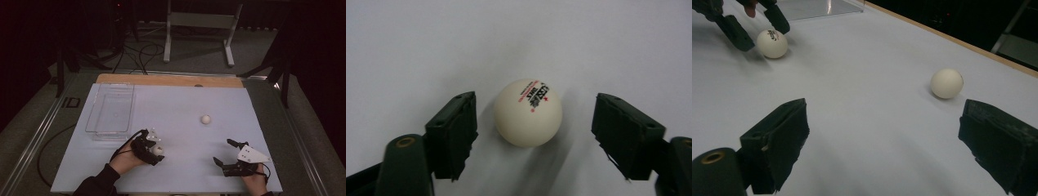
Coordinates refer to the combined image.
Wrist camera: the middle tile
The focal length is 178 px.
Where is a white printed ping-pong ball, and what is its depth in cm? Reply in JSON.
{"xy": [528, 113], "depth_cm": 8.9}
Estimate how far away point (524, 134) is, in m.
0.093
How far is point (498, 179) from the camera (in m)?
0.115
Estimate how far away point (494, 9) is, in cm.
15.4
